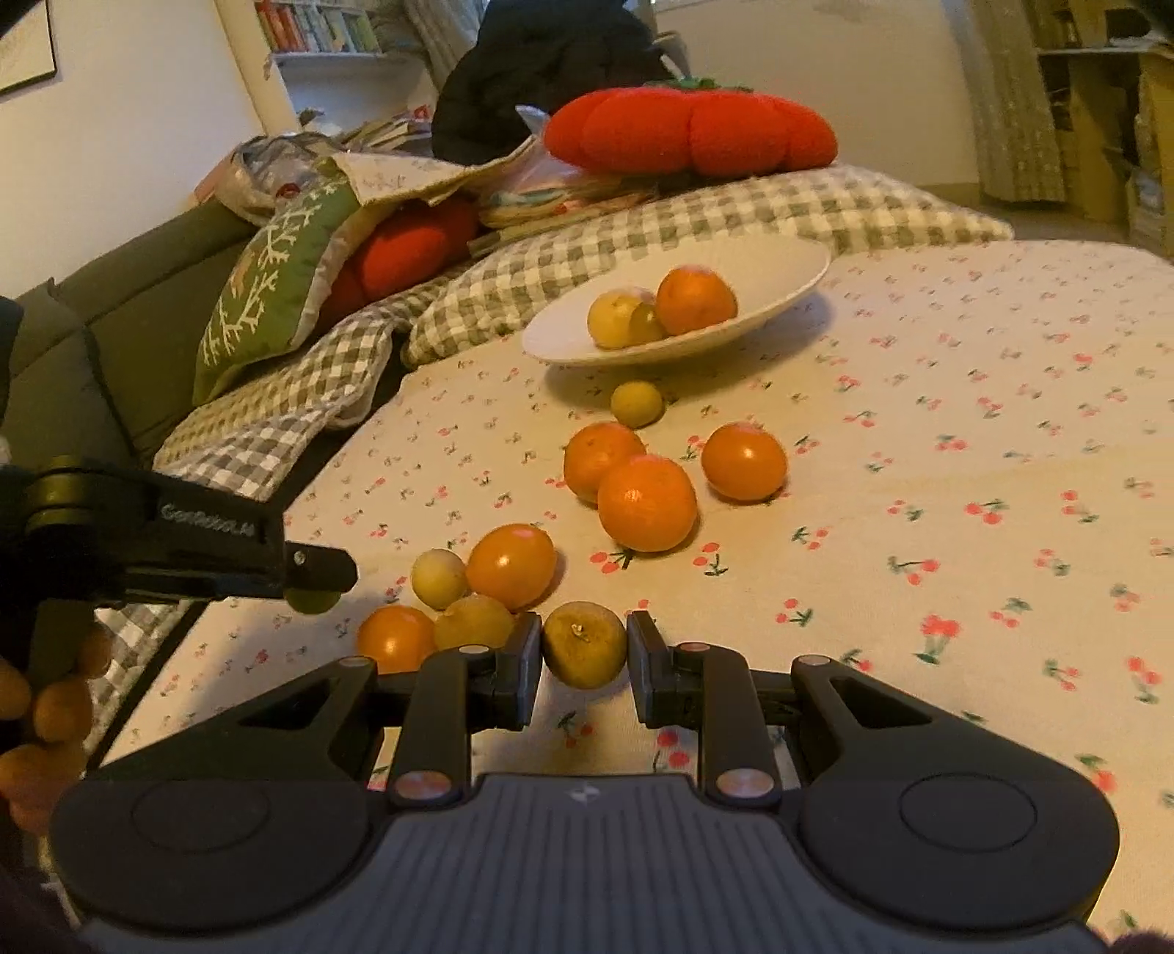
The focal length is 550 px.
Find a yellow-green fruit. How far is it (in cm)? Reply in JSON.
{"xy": [585, 641], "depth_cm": 12.5}
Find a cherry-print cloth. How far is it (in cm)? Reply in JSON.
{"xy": [968, 534], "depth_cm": 15.8}
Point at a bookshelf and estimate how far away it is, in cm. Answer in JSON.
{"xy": [332, 71], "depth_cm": 136.1}
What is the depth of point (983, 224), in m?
0.351
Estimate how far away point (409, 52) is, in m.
1.632
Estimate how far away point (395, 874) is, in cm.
4.1
